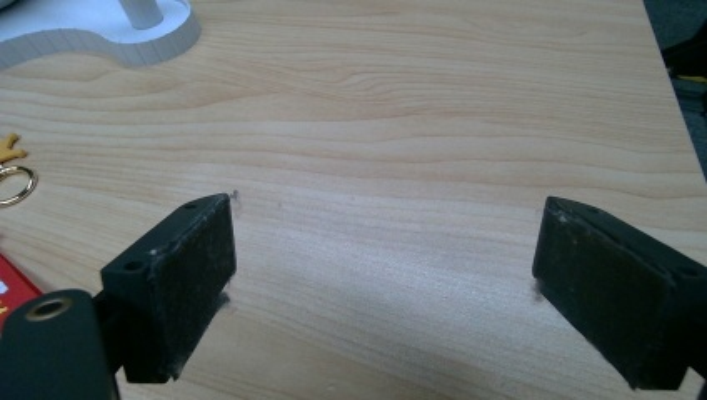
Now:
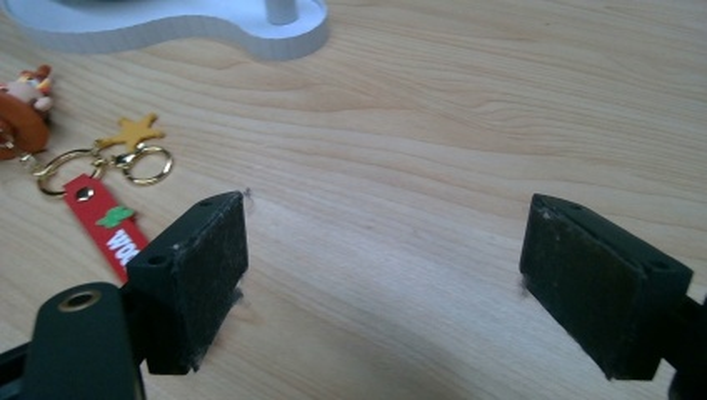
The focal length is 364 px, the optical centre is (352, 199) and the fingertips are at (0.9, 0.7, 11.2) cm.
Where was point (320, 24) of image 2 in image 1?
[185, 22]
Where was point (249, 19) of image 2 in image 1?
[112, 27]
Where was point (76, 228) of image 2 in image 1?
out of view
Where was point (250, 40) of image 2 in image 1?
[116, 48]
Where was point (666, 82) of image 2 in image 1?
[514, 35]
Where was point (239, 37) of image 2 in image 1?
[104, 46]
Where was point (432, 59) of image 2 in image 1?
[300, 42]
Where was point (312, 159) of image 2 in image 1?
[182, 154]
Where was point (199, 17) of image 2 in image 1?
[59, 31]
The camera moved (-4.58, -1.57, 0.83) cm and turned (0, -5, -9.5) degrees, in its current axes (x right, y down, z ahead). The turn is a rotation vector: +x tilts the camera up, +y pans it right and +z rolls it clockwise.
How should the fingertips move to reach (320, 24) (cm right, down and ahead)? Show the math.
Match in image 1: (185, 22)
Lens distortion: small
Corrected for the turn = (185, 22) rotated by (0, 5, 9.5) degrees = (252, 6)
Shift in x = 252 - 320 = -68 px
Pixels from centre = 252 - 352 = -100 px
Depth = (focal length * move right - pixels from centre * move ahead) / shift = (364 * (-4.58) - (-100) * 0.83) / (-68) = (-1667.12 - (-83)) / (-68) = -1584.12 / (-68) = 23.3 cm
Right of the camera: about -2.1 cm
Down from the camera: about -11.4 cm
From the fingertips = (right, down, depth) - fingertips = (-2.1, -11.4, 23.3) - (0.9, 0.7, 11.2) = (-3.0, -12.1, 12.1) cm
Would closing now pinch that exact spot? no
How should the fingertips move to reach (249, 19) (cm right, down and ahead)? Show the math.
Match in image 1: (112, 27)
Lens distortion: small
Corrected for the turn = (112, 27) rotated by (0, 5, 9.5) degrees = (185, 2)
Shift in x = 185 - 249 = -64 px
Pixels from centre = 185 - 352 = -167 px
Depth = (focal length * move right - pixels from centre * move ahead) / shift = (364 * (-4.58) - (-167) * 0.83) / (-64) = (-1667.12 - (-138.61)) / (-64) = -1528.51 / (-64) = 23.9 cm
Right of the camera: about -6.9 cm
Down from the camera: about -12.0 cm
From the fingertips = (right, down, depth) - fingertips = (-6.9, -12.0, 23.9) - (0.9, 0.7, 11.2) = (-7.8, -12.7, 12.7) cm
Would closing now pinch that exact spot? no
